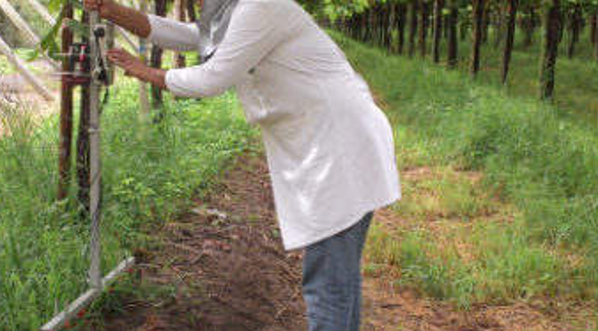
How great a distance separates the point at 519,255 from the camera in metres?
4.89

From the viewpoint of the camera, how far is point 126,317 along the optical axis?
3.53m

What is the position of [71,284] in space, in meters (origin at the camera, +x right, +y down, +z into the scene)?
(-1.02, 0.53, 3.39)

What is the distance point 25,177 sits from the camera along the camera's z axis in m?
4.60

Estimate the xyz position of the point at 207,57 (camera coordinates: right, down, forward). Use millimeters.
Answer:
(-381, -448, 3207)

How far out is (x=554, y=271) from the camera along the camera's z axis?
15.7ft

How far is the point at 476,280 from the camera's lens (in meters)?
4.74

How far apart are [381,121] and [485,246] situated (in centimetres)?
238

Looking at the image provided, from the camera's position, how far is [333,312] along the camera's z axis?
292cm

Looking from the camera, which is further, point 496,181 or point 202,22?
point 496,181

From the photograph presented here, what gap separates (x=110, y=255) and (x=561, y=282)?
2.63 metres

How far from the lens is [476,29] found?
14.4m

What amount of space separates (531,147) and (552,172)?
748 millimetres

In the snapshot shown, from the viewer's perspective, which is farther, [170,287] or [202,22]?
[170,287]

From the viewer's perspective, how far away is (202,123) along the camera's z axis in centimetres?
807

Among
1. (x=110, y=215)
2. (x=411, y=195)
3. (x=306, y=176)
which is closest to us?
(x=306, y=176)

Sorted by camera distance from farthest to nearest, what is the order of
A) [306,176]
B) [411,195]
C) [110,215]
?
[411,195], [110,215], [306,176]

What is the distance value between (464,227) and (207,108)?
3.96 metres

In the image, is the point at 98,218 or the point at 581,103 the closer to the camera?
the point at 98,218

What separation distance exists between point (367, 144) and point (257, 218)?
97.4 inches

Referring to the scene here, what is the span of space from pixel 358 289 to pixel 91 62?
1.49 meters

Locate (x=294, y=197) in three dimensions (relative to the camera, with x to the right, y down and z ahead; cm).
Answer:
(-2, 12, 301)

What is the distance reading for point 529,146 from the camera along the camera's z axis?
24.7ft
